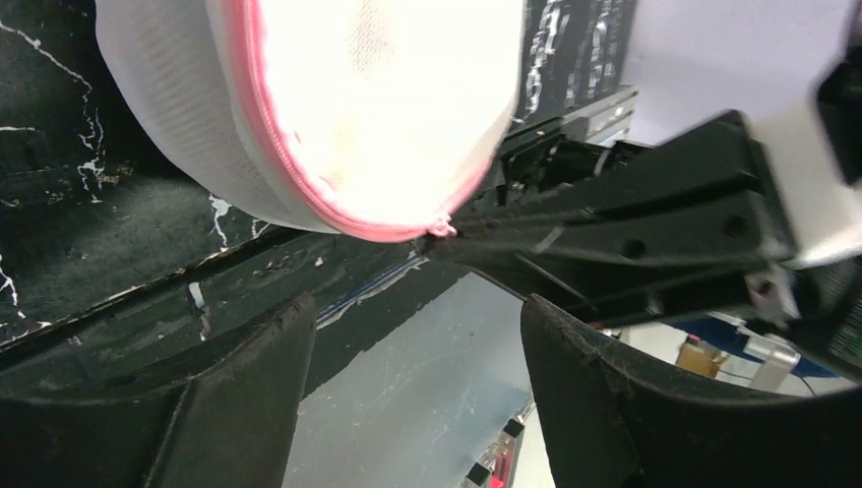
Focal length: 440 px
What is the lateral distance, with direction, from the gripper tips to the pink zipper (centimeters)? 3.2 centimeters to the left
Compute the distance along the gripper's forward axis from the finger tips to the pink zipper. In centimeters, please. approx. 0.7 centimeters
